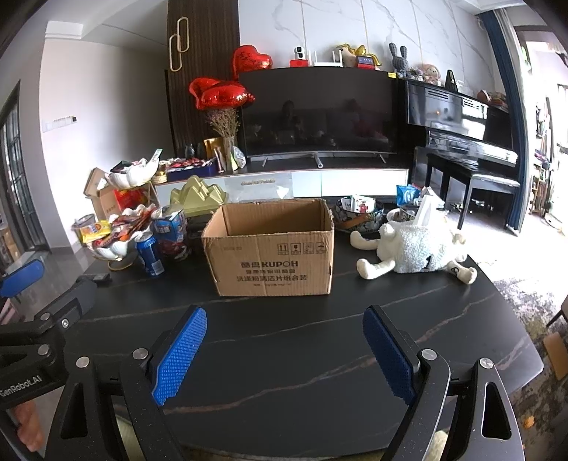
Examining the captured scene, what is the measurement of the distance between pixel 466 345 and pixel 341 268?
33.6cm

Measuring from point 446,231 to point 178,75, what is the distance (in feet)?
7.028

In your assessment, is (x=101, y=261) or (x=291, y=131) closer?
(x=101, y=261)

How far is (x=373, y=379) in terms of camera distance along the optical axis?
0.269m

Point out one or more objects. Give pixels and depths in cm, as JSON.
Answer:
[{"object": "white plush sheep", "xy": [414, 249], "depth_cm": 44.0}, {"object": "patterned bowl", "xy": [358, 220], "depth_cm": 60.9}]

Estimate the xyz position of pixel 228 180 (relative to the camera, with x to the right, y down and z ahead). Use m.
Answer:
(-0.165, -0.149, 0.654)

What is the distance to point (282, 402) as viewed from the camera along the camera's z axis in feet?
0.836

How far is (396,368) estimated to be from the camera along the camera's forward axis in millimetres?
69

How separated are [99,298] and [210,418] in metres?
0.467

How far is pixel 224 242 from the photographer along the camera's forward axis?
15.13 inches

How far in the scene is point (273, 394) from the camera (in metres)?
0.266

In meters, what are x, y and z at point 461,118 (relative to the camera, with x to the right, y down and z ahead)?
(1.521, -0.997, 1.333)

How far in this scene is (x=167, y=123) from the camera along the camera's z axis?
3.256 m

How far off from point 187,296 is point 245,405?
288 millimetres

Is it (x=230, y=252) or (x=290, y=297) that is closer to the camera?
(x=230, y=252)

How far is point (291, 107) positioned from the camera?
156.8 cm

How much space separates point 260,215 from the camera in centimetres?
51.8

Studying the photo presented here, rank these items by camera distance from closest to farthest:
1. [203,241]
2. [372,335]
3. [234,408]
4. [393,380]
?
[393,380] → [372,335] → [234,408] → [203,241]
